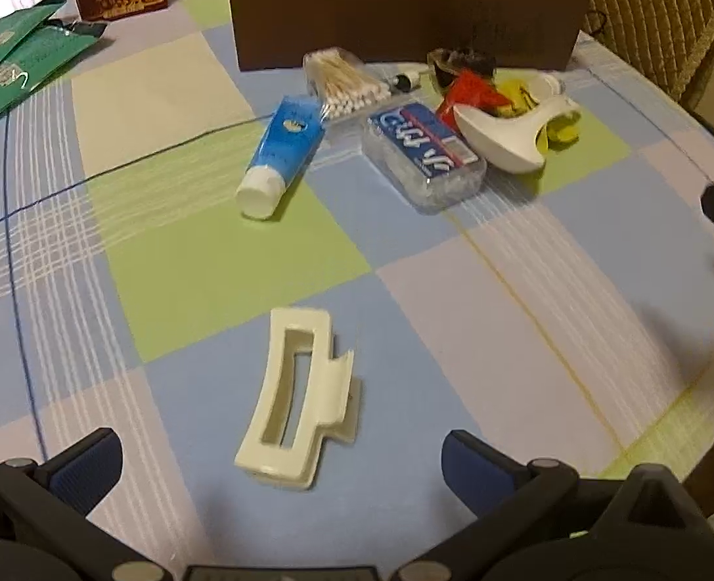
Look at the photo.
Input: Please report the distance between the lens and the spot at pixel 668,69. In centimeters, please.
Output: About 74.1 cm from the camera.
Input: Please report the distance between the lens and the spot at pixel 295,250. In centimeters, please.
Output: About 30.1 cm from the camera.
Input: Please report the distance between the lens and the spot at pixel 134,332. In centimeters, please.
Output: About 26.2 cm from the camera.
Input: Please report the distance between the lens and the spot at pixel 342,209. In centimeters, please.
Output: About 32.2 cm from the camera.
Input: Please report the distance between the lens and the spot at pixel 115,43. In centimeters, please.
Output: About 43.7 cm from the camera.
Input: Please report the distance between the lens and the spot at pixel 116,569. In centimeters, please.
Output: About 5.4 cm from the camera.
